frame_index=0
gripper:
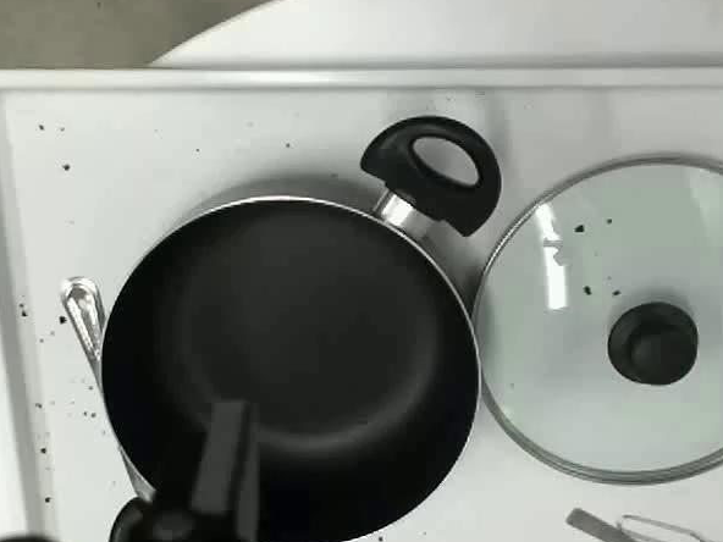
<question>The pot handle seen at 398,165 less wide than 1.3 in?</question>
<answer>no</answer>
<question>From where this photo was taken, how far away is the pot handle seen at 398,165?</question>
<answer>20.9 in</answer>
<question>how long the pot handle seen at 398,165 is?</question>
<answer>3.2 in</answer>
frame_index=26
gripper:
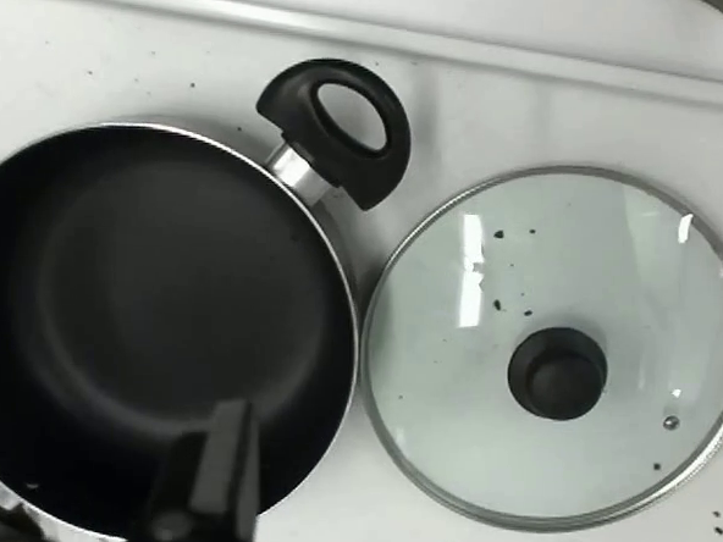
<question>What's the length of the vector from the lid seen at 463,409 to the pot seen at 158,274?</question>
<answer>8.9 in</answer>
